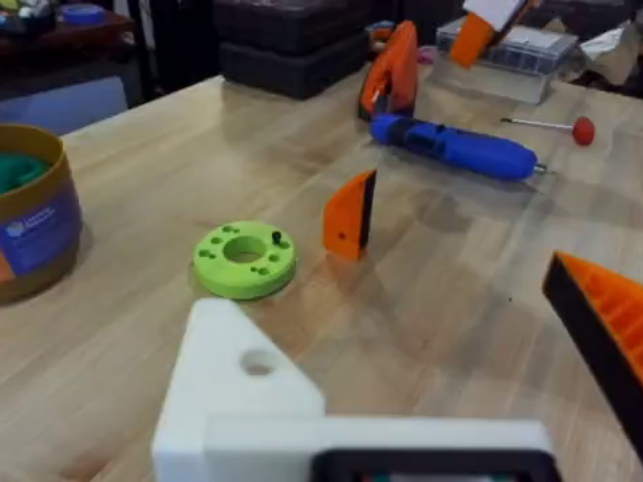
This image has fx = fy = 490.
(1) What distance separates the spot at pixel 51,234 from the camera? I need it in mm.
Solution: I'd estimate 381 mm.
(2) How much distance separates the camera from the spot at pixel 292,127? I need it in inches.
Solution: I'd estimate 26.6 in.
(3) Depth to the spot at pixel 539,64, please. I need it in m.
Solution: Roughly 0.743 m.
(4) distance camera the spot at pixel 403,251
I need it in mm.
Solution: The depth is 465 mm.
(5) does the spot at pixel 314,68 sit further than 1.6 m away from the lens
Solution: Nope.
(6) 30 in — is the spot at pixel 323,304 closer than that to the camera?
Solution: Yep.
